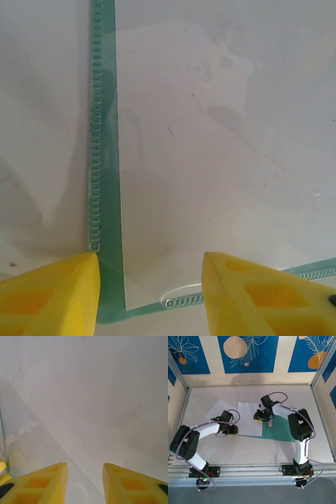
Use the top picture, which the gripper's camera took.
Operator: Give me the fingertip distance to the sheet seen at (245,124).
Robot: Looks like 6.0 cm.
